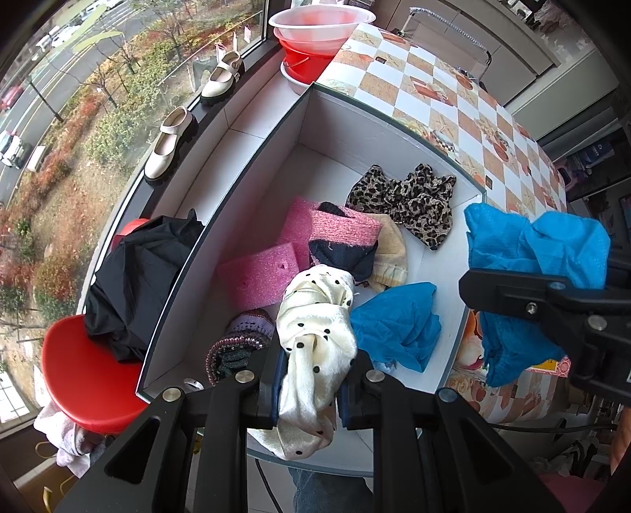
Measure the straight-line distance from the leopard-print cloth at (414, 196) to the white box at (394, 130). In centimetres, please. A rough figure will do. Number only.
7
I'd like to know how much farther the leopard-print cloth at (414, 196) is than the purple knit at (241, 339) from where the camera is. In centimetres, please. A rough figure will do. Number only.
5
How far is the purple knit at (241, 339) from the beige cloth at (392, 251) (centimetres)? A rough figure will do. Number only.
16
Is pixel (239, 213) less than 10 cm away from where the picture was taken? (Y/N)
N
how far between the cream polka-dot cloth at (316, 326) and the blue cloth at (398, 323)
In centimetres, please. A rough figure will do. Number only.
11
What is the direct line distance between the black garment at (134, 283) and pixel (451, 231) (centimetres)? A rough figure will do. Number only.
48
